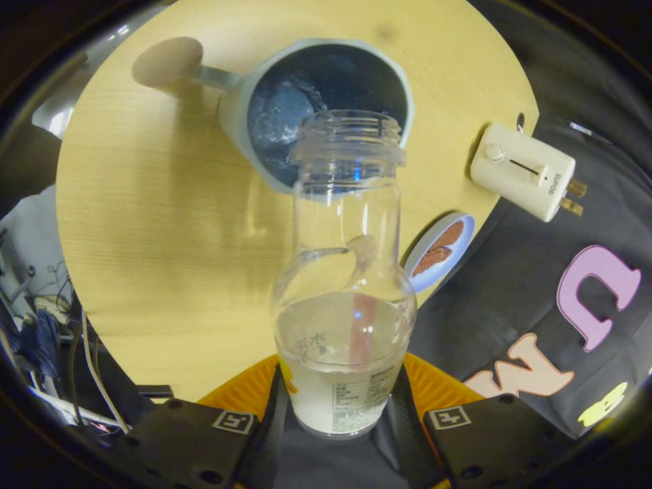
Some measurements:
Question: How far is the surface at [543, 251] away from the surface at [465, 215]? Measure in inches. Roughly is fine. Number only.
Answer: 17

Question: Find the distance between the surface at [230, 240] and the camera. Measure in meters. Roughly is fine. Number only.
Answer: 0.23

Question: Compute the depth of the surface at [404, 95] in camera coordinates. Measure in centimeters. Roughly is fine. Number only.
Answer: 10

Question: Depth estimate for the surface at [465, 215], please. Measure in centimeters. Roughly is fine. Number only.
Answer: 37

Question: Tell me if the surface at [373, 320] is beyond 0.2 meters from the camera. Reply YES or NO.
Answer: NO

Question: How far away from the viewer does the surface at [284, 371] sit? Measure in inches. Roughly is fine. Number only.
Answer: 4

